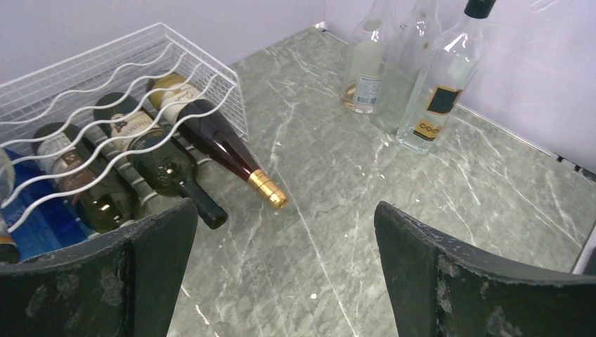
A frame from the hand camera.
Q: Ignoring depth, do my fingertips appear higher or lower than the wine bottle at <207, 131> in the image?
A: lower
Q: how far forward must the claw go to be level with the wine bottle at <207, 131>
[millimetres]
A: 266 millimetres
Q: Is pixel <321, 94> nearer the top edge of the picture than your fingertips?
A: yes
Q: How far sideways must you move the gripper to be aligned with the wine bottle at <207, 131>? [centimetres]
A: 13.7 centimetres left
